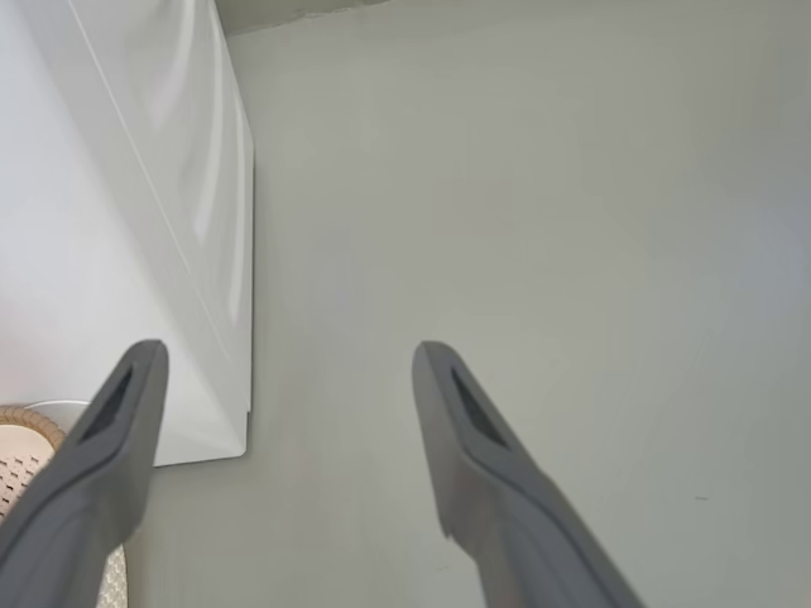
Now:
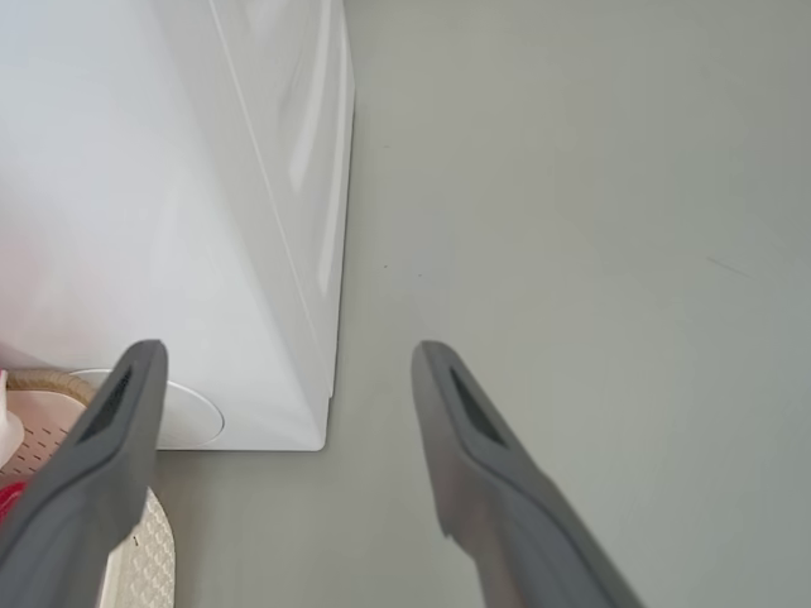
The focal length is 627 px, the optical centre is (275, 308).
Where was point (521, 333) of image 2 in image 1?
[402, 342]
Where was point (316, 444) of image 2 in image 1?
[239, 452]
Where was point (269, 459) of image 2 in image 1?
[202, 471]
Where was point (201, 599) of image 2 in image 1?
[151, 596]
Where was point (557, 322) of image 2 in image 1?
[430, 331]
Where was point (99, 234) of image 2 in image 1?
[43, 287]
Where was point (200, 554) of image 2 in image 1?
[147, 558]
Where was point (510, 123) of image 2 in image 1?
[386, 168]
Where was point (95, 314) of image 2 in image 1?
[43, 352]
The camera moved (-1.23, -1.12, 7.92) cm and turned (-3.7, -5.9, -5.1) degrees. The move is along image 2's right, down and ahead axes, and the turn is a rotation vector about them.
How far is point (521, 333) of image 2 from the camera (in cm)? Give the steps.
In image 1: (402, 342)
Lens distortion: small
Without the rotation = (402, 342) rotated by (3.7, 5.9, 5.1) degrees = (469, 316)
Shift in x = 469 - 521 = -52 px
Pixels from centre = 469 - 275 = 194 px
Depth = (focal length * move right - pixels from centre * move ahead) / shift = (627 * (-1.23) - 194 * 7.92) / (-52) = (-771.21 - 1536.48) / (-52) = -2307.69 / (-52) = 44.4 cm
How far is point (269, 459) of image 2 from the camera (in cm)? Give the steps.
In image 1: (202, 471)
Lens distortion: small
Without the rotation = (202, 471) rotated by (3.7, 5.9, 5.1) degrees = (255, 423)
Shift in y = 423 - 459 = -36 px
Pixels from centre = 423 - 308 = 115 px
Depth = (focal length * move down - pixels from centre * move ahead) / shift = (627 * (-1.12) - 115 * 7.92) / (-36) = (-702.24 - 910.8) / (-36) = -1613.04 / (-36) = 44.8 cm
